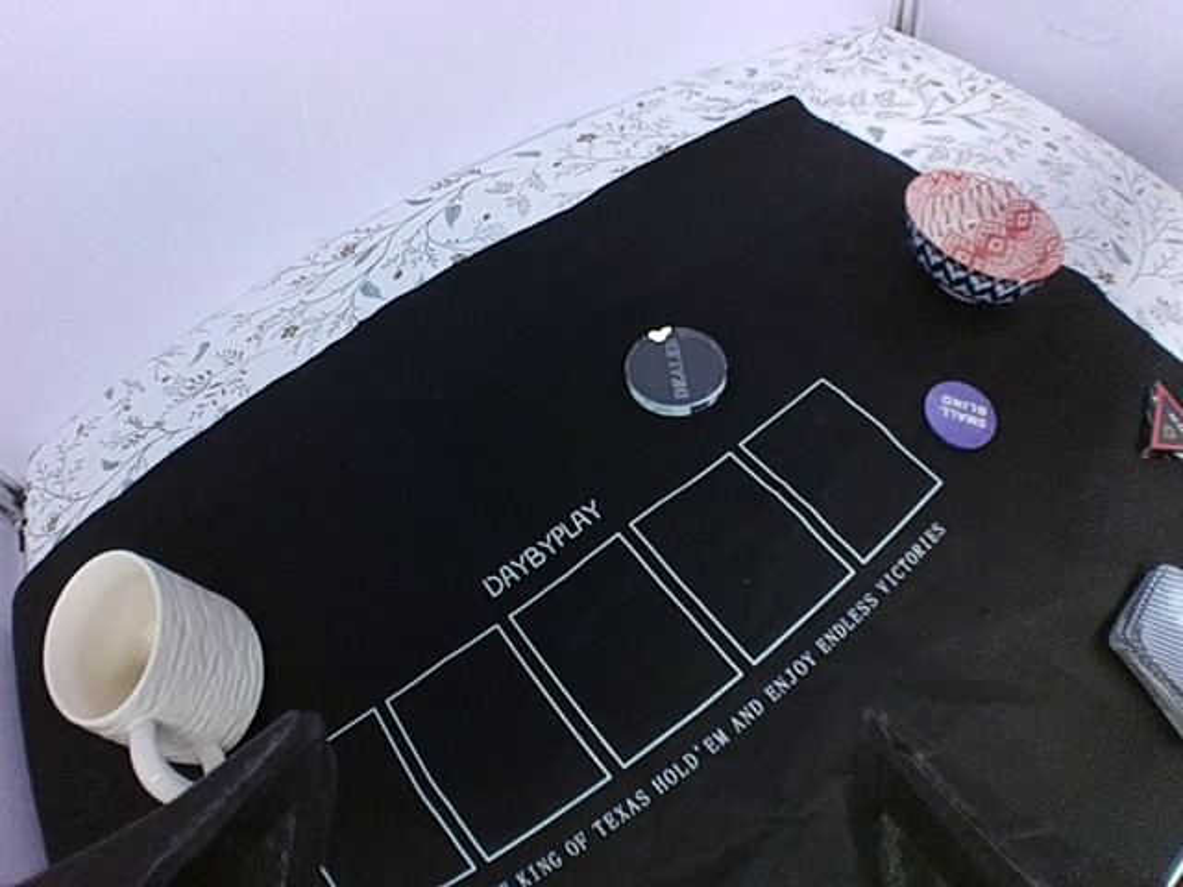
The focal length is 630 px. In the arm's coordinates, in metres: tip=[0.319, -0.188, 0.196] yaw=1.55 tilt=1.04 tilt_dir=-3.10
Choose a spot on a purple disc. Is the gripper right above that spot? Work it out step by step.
Purple disc: at (963, 416)
Spot straight below the gripper: (634, 788)
Gap right in the image ≈ 0.204 m
Gap up in the image ≈ 0.182 m
Image right, in the arm's axes = (cos(yaw), sin(yaw)) = (cos(1.55), sin(1.55)) = (0.021, 1.000)
Image up, in the arm's axes = (-sin(yaw), cos(yaw)) = (-1.000, 0.021)
Move = gap right × image right + gap up × image up = 0.204 × (0.021, 1.000) + 0.182 × (-1.000, 0.021) = (-0.178, 0.208) m
New position = tip + move = (0.319, -0.188) + (-0.178, 0.208) = (0.141, 0.020) m
Length of the move = √((-0.178)² + 0.208²) = 0.274 m
Lined up (within 0.02 m)? 0.274 ≥ 0.02, so no
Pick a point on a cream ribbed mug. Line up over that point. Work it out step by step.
Cream ribbed mug: at (154, 660)
Spot straight below the gripper: (634, 788)
Gap right in the image ≈ -0.204 m
Gap up in the image ≈ 0.032 m
Image right, in the arm's axes = (cos(yaw), sin(yaw)) = (cos(1.55), sin(1.55)) = (0.021, 1.000)
Image up, in the arm's axes = (-sin(yaw), cos(yaw)) = (-1.000, 0.021)
Move = gap right × image right + gap up × image up = -0.204 × (0.021, 1.000) + 0.032 × (-1.000, 0.021) = (-0.036, -0.203) m
New position = tip + move = (0.319, -0.188) + (-0.036, -0.203) = (0.283, -0.391) m
Length of the move = √((-0.036)² + (-0.203)²) = 0.206 m
Already lined up (within 0.02 m)? 0.206 ≥ 0.02, so no
